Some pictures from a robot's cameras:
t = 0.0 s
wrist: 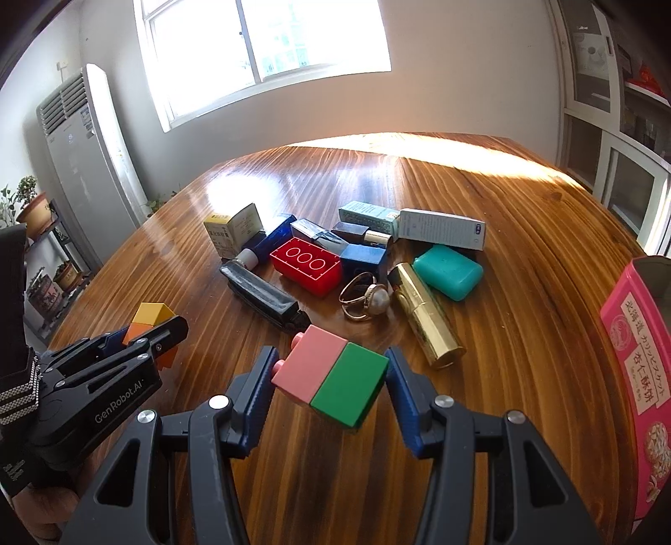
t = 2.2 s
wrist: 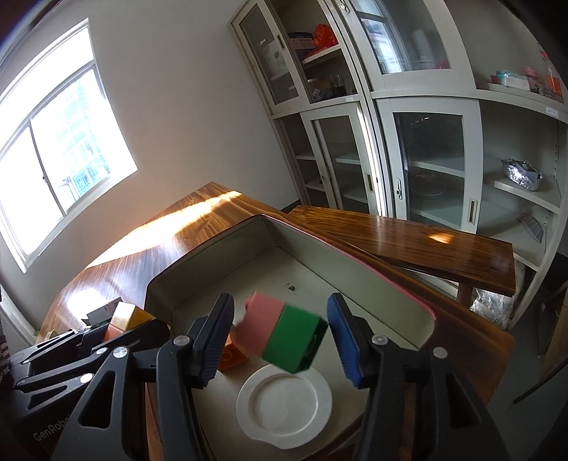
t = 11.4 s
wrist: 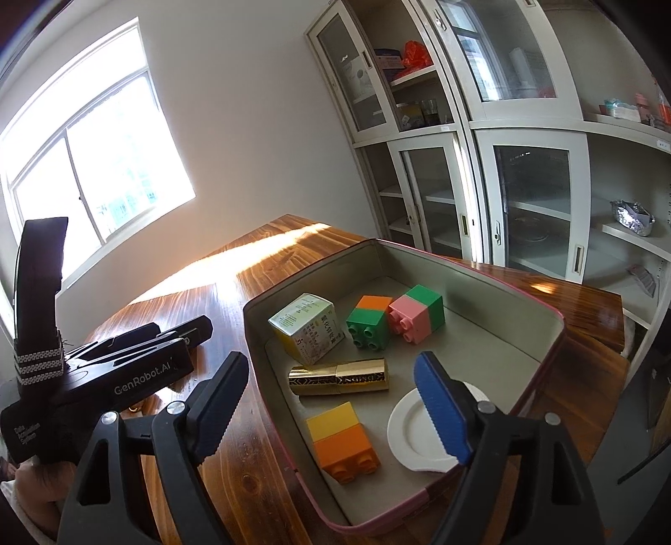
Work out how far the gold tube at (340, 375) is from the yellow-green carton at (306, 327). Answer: approx. 5.3 cm
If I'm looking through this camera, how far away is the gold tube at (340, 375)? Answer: approx. 18.5 cm
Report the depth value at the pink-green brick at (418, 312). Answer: approx. 20.0 cm
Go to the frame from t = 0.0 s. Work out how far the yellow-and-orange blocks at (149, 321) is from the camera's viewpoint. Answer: approx. 14.8 cm
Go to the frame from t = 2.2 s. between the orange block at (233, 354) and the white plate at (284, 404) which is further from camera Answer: the orange block
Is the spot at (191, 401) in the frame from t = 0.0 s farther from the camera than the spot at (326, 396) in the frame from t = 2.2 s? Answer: yes
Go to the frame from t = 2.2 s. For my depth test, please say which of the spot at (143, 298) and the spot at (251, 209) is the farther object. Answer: the spot at (251, 209)
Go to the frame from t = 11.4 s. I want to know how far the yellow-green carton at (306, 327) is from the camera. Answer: approx. 21.8 cm
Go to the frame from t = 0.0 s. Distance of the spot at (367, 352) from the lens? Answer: approx. 10.0 cm
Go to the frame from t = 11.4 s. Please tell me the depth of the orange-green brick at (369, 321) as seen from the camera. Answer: approx. 21.3 cm
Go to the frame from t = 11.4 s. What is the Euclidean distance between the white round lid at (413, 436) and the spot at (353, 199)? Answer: approx. 155.1 cm
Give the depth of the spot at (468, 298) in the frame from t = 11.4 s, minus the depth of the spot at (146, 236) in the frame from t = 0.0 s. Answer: -21.6 cm
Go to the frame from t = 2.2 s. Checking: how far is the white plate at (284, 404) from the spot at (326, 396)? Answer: approx. 2.8 cm
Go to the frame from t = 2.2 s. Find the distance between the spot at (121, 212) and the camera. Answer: approx. 110.8 cm
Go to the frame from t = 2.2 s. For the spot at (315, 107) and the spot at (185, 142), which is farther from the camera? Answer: the spot at (185, 142)
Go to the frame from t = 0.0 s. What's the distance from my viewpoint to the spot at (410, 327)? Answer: approx. 17.1 cm
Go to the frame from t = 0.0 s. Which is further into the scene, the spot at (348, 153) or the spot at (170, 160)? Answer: the spot at (170, 160)
